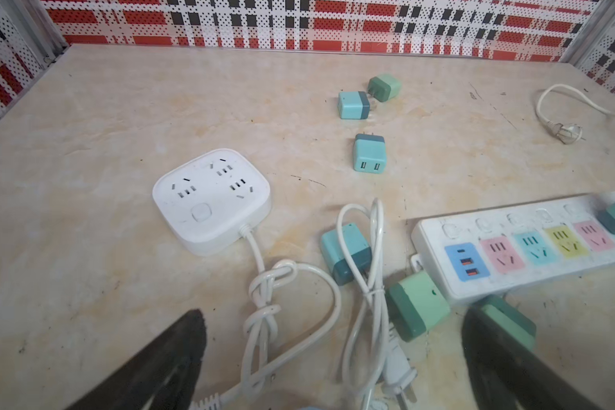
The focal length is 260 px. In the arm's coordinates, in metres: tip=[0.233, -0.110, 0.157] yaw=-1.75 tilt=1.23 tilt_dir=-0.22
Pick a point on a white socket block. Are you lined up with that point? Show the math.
White socket block: pixel (211, 196)
Spot straight below the gripper: (309, 391)
Gap right in the image ≈ -0.108 m
Gap up in the image ≈ 0.143 m
Image right, in the arm's axes = (cos(yaw), sin(yaw)) = (cos(-1.75), sin(-1.75)) = (-0.178, -0.984)
Image up, in the arm's axes = (-sin(yaw), cos(yaw)) = (0.984, -0.178)
Move = gap right × image right + gap up × image up = -0.108 × (-0.178, -0.984) + 0.143 × (0.984, -0.178) = (0.160, 0.081) m
New position = tip + move = (0.233, -0.110) + (0.160, 0.081) = (0.393, -0.029) m
Distance to move = √(0.160² + 0.081²) = 0.179 m
Lined up (within 0.02 m)? 0.179 ≥ 0.02, so no
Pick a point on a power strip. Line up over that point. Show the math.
Power strip: pixel (488, 252)
Spot straight below the gripper: (309, 391)
Gap right in the image ≈ 0.172 m
Gap up in the image ≈ 0.101 m
Image right, in the arm's axes = (cos(yaw), sin(yaw)) = (cos(-1.75), sin(-1.75)) = (-0.178, -0.984)
Image up, in the arm's axes = (-sin(yaw), cos(yaw)) = (0.984, -0.178)
Move = gap right × image right + gap up × image up = 0.172 × (-0.178, -0.984) + 0.101 × (0.984, -0.178) = (0.069, -0.187) m
New position = tip + move = (0.233, -0.110) + (0.069, -0.187) = (0.302, -0.297) m
Distance to move = √(0.069² + (-0.187)²) = 0.199 m
Lined up before the move (within 0.02 m)? 0.199 ≥ 0.02, so no
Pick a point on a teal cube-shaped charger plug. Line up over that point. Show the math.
Teal cube-shaped charger plug: pixel (370, 157)
Spot straight below the gripper: (309, 391)
Gap right in the image ≈ 0.065 m
Gap up in the image ≈ 0.222 m
Image right, in the arm's axes = (cos(yaw), sin(yaw)) = (cos(-1.75), sin(-1.75)) = (-0.178, -0.984)
Image up, in the arm's axes = (-sin(yaw), cos(yaw)) = (0.984, -0.178)
Move = gap right × image right + gap up × image up = 0.065 × (-0.178, -0.984) + 0.222 × (0.984, -0.178) = (0.207, -0.103) m
New position = tip + move = (0.233, -0.110) + (0.207, -0.103) = (0.440, -0.213) m
Distance to move = √(0.207² + (-0.103)²) = 0.231 m
Lined up before the move (within 0.02 m)? 0.231 ≥ 0.02, so no
